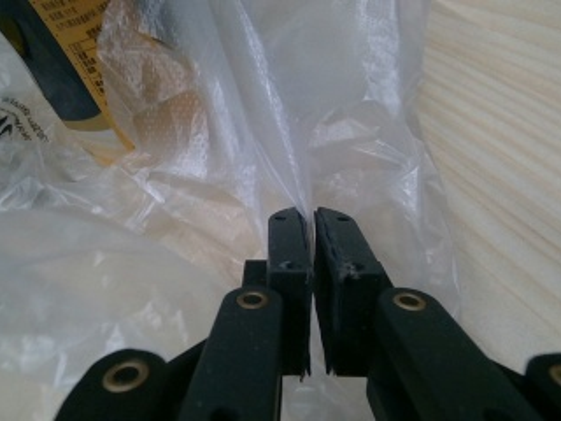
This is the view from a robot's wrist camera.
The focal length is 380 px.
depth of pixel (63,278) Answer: 15.2 centimetres
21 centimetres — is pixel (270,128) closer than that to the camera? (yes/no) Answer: Yes
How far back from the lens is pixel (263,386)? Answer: 5.1 centimetres
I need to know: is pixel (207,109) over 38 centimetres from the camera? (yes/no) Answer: No
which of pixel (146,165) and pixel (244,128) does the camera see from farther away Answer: Pixel (146,165)
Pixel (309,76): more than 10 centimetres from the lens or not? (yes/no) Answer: Yes
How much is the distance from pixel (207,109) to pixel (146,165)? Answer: 3.8 centimetres
